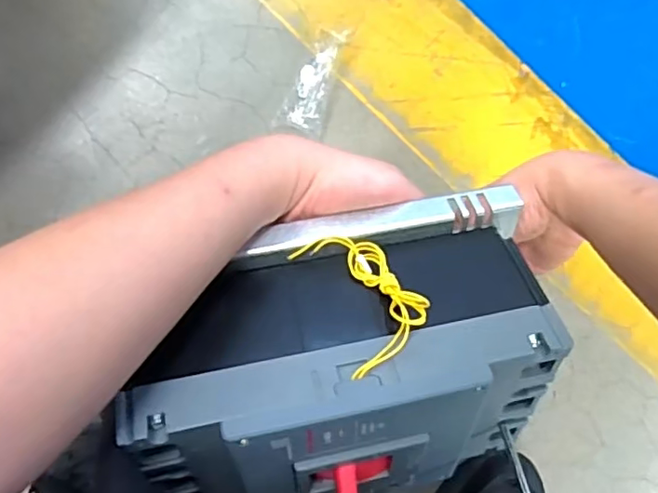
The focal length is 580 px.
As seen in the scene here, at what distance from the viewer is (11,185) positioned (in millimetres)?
533

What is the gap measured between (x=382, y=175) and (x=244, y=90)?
250mm

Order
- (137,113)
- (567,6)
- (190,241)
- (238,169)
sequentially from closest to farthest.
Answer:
(190,241), (238,169), (137,113), (567,6)

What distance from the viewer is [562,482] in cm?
58.0

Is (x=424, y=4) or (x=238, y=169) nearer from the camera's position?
(x=238, y=169)

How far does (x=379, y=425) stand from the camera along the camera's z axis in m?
0.33

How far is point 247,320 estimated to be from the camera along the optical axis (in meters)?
0.35

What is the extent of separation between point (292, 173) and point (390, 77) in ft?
0.90

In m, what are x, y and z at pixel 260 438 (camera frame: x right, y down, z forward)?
(-0.036, 0.101, 0.304)

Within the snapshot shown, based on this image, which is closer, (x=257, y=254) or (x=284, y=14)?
(x=257, y=254)

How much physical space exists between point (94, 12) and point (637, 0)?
561 mm

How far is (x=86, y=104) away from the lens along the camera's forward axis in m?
0.55

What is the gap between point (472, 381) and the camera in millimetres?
321

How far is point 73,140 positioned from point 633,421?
0.61 meters

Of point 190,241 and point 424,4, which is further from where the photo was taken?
point 424,4

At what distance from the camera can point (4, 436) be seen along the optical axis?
213 millimetres

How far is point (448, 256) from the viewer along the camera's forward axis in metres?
0.39

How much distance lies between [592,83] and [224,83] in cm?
38.2

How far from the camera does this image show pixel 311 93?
0.57 meters

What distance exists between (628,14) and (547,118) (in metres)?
0.15

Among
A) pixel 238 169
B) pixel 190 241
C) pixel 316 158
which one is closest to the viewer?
pixel 190 241

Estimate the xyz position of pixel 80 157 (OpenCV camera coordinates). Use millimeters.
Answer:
(-230, -82, 538)

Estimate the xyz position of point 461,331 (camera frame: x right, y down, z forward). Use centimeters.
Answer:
(7.5, 4.9, 33.2)
